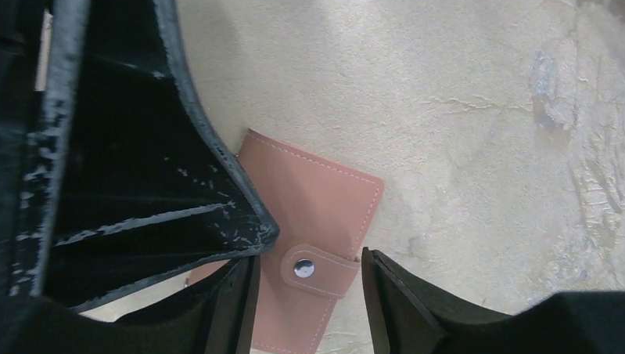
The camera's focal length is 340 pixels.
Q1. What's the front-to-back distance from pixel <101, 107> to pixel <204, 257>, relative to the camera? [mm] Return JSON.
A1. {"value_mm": 39}

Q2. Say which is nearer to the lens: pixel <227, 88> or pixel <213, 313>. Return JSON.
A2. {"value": "pixel <213, 313>"}

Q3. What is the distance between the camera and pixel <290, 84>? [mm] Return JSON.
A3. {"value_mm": 175}

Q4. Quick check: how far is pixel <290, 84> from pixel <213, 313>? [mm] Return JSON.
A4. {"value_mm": 125}

